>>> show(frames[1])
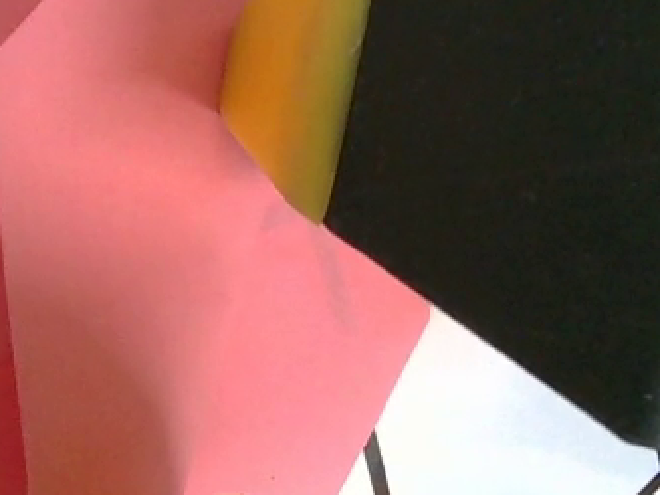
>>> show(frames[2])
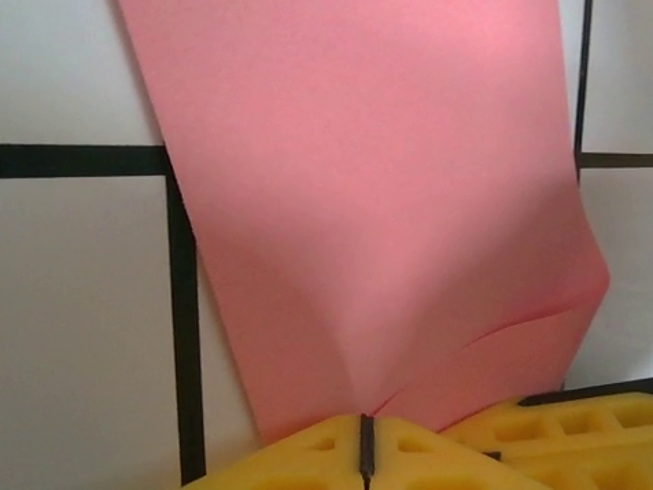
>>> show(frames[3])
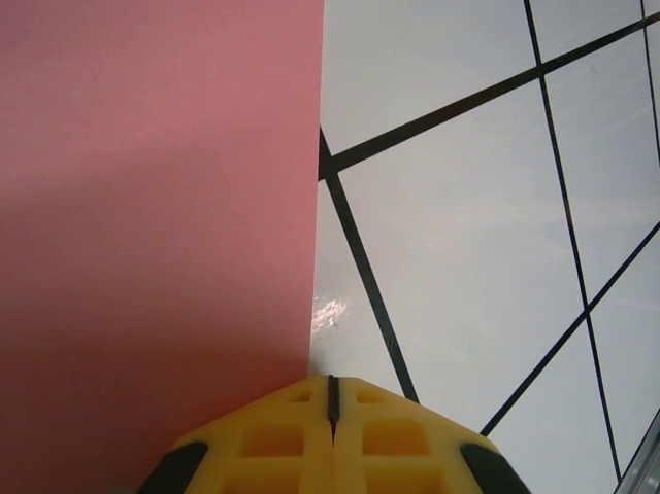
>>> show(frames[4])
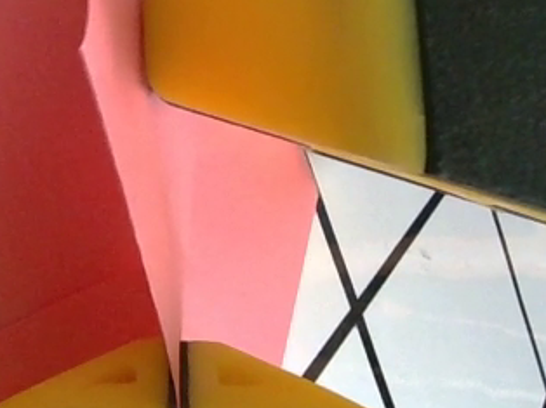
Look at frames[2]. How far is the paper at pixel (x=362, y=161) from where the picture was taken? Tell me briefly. Roughly 9.4 centimeters from the viewpoint.
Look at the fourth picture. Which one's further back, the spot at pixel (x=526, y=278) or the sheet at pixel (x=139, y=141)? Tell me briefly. The spot at pixel (x=526, y=278) is further away.
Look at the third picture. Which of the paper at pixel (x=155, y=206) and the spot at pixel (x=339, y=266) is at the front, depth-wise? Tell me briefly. The paper at pixel (x=155, y=206), it seems.
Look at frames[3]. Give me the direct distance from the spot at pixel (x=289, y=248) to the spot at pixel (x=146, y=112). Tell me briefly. Looks like 3.7 centimeters.
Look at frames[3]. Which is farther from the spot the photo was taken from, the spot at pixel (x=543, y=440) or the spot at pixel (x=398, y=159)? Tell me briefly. Looks like the spot at pixel (x=543, y=440).
